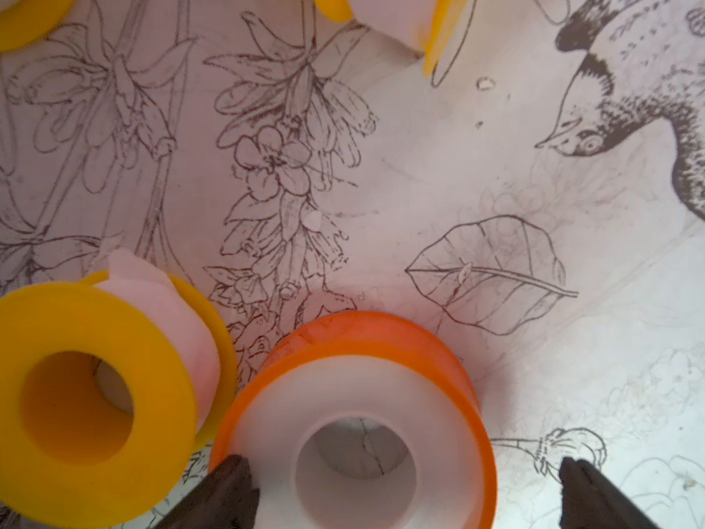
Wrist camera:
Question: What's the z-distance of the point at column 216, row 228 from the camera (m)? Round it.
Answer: 0.12

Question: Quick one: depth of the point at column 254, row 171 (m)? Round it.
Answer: 0.11

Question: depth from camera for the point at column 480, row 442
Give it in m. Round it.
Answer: 0.09

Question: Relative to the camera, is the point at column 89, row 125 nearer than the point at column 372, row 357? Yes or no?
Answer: no

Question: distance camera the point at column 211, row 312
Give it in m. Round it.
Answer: 0.12

